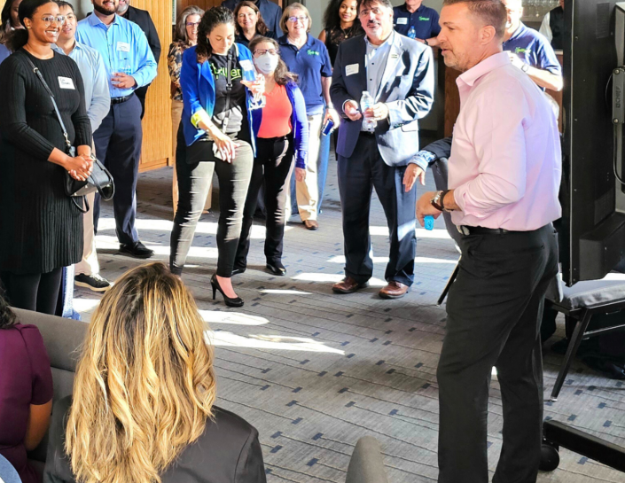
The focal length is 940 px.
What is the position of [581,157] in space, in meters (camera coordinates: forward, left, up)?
(2.11, -0.60, 0.19)

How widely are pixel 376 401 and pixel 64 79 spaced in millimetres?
1959

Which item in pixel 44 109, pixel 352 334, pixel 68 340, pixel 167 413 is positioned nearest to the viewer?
pixel 167 413

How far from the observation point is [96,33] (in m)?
6.76

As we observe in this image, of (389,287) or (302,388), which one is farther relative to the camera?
(389,287)

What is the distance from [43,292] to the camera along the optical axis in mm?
4358

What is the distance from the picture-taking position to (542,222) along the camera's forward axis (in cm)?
265

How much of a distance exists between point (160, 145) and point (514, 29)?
5.00 m

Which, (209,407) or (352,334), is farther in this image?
(352,334)

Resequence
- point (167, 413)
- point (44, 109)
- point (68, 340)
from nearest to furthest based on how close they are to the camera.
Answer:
point (167, 413) < point (68, 340) < point (44, 109)

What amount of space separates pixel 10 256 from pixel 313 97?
11.8 feet

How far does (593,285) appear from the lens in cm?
401

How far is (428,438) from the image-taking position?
364 cm

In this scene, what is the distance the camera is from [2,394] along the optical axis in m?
2.20

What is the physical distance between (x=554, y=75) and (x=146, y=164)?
195 inches

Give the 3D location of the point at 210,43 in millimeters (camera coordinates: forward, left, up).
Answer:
(4973, 537, 1040)

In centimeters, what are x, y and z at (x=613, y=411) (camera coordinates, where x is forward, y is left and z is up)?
(393, -125, -71)

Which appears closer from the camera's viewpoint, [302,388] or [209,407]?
[209,407]

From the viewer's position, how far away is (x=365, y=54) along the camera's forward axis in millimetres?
5454

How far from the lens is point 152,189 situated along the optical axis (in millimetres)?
8655

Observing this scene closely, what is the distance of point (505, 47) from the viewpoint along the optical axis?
570 cm

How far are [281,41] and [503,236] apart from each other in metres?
4.95

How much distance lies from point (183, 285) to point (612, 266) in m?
1.05
